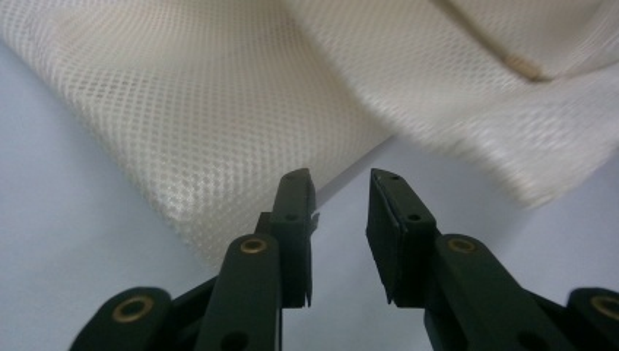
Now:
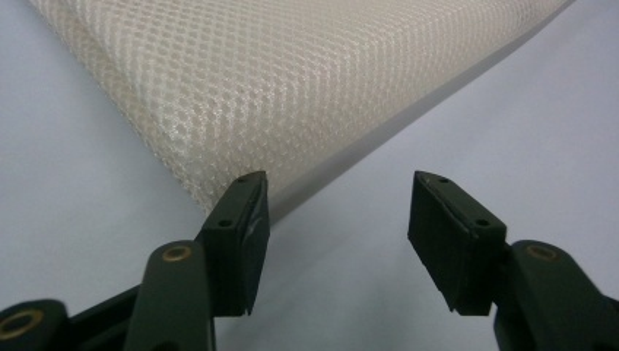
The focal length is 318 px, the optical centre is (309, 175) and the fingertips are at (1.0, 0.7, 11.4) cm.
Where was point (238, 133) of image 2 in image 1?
[217, 198]
